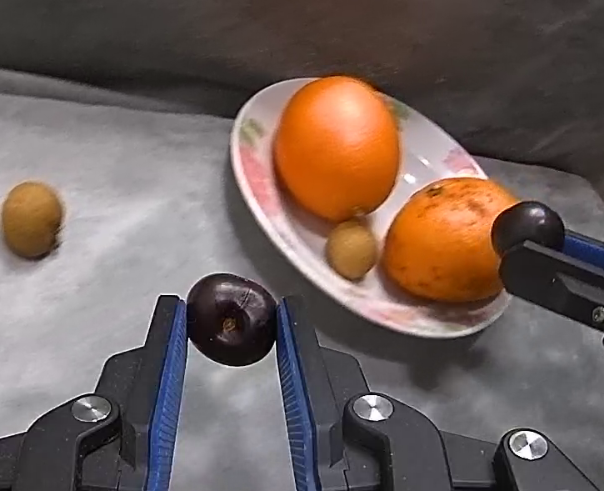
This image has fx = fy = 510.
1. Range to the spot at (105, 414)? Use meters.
~0.079 m
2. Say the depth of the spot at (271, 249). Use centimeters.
~25.3 cm
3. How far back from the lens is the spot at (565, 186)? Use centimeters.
~44.6 cm
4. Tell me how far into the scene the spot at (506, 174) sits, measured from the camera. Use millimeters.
~408 mm
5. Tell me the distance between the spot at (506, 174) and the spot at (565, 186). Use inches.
~3.5 in
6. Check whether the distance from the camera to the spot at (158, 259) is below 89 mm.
no
